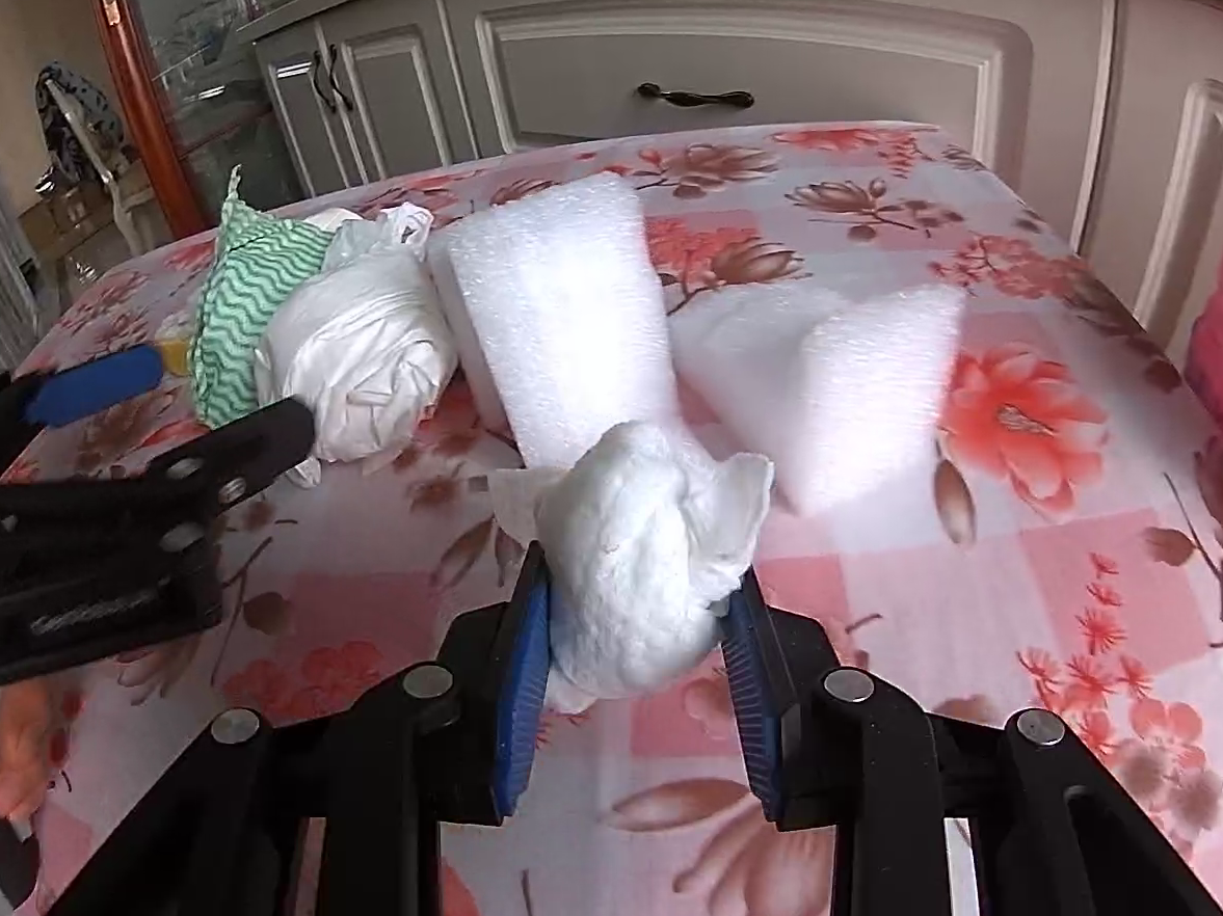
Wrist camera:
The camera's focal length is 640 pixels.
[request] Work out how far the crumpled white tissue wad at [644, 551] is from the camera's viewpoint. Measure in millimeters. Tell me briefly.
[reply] Somewhere near 105 millimetres.
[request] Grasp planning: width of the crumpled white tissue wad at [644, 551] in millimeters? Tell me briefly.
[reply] Around 35 millimetres, I'd say.
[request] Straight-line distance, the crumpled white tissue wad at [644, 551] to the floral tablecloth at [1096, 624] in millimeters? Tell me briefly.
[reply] About 136 millimetres.
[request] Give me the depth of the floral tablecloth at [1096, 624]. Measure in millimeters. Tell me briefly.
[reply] Its depth is about 136 millimetres.
